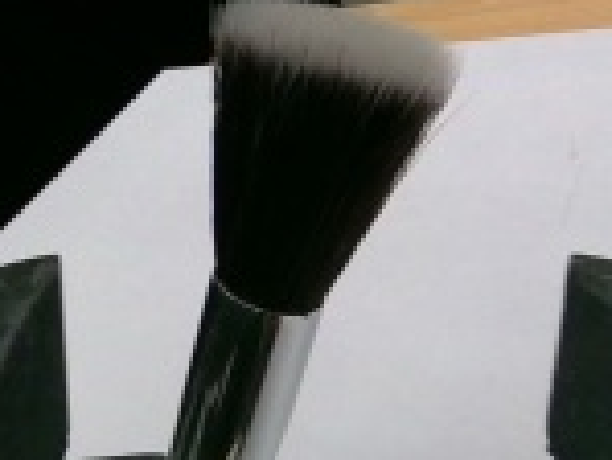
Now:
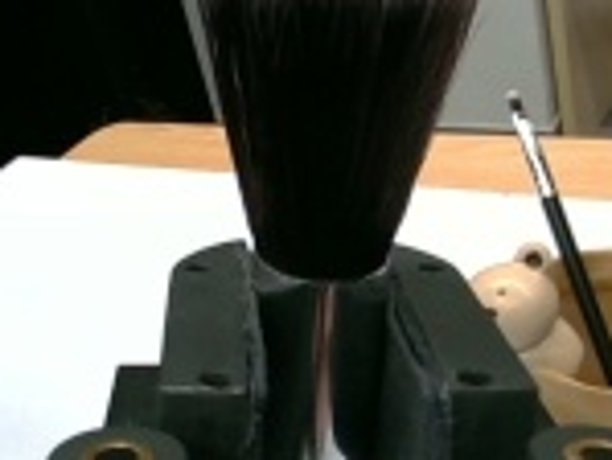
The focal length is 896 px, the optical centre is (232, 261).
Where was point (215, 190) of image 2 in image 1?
hidden
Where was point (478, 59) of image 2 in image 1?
out of view
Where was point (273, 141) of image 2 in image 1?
on the gripper
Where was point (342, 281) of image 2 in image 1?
on the gripper
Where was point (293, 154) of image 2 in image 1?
on the gripper
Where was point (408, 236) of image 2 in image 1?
out of view
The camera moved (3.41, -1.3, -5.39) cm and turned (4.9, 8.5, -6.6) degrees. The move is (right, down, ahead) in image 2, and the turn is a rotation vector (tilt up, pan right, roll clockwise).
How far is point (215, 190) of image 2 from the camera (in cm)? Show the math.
Match in image 1: hidden, so can't triangulate
Depth by eye ≈ 57.2 cm
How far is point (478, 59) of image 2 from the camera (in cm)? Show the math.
Match in image 1: out of view, so can't triangulate
Depth by eye ≈ 159.8 cm
